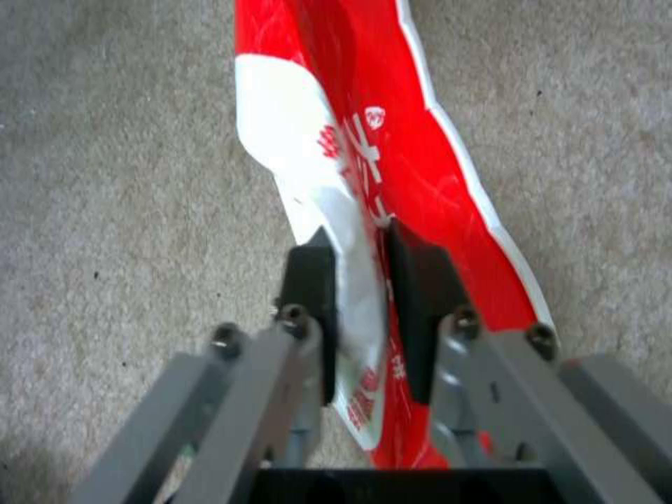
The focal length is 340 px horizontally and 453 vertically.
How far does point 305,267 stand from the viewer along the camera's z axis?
9.9 centimetres

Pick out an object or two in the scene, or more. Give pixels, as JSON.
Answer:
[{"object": "red-and-white packet", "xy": [393, 174]}]
